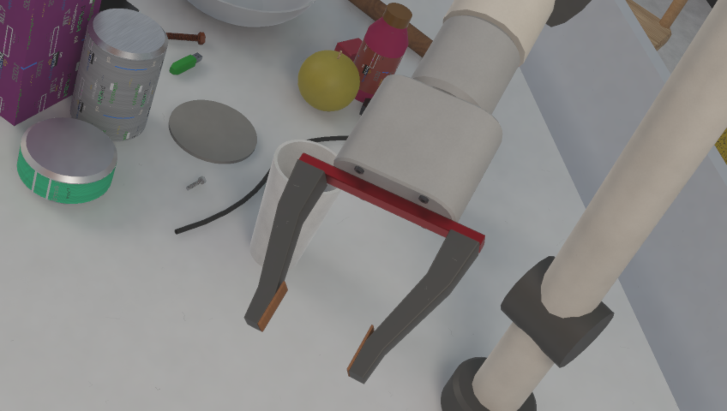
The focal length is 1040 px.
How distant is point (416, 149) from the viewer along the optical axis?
487 millimetres

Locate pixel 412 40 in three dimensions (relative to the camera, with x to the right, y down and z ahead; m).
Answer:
(0.061, -0.205, 1.292)

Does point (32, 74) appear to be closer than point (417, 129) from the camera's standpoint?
No

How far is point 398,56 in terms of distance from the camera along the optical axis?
115.6 centimetres

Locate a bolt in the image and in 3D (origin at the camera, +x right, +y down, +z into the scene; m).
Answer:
(188, 37), at (-0.194, -0.187, 1.152)

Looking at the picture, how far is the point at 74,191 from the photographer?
0.92 m

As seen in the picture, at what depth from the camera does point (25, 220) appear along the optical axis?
0.90 meters

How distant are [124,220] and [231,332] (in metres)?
0.15

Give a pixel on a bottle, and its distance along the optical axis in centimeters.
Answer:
(382,49), 114.4 centimeters

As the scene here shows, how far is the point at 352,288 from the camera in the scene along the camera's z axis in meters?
0.98

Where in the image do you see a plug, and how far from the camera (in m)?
(185, 63), 1.112 m

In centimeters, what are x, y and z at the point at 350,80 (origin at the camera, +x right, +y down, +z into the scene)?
(-1.4, -13.5, 112.2)

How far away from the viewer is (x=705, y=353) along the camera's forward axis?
1.15m

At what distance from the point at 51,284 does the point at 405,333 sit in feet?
1.58

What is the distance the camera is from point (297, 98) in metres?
1.16

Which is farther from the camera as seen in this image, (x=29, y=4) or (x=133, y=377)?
(x=29, y=4)

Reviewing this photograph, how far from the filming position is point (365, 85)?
1.18m

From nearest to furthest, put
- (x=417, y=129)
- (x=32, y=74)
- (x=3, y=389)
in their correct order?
(x=417, y=129) < (x=3, y=389) < (x=32, y=74)

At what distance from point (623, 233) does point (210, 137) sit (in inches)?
18.94

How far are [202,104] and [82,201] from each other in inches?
8.05

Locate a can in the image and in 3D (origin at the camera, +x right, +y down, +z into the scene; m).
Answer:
(118, 72), at (-0.222, -0.121, 0.943)
